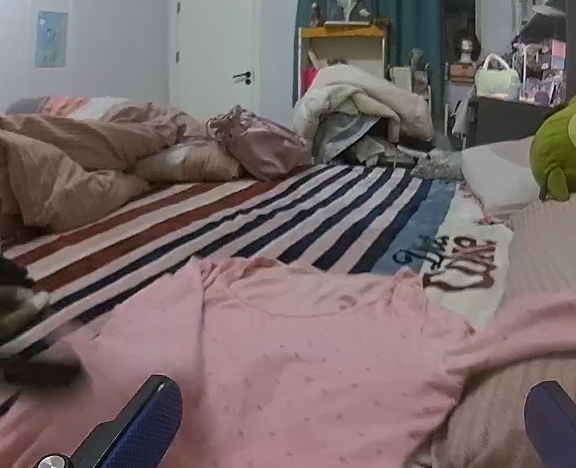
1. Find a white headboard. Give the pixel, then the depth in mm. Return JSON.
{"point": null, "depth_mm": null}
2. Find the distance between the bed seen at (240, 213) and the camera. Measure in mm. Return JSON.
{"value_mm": 921}
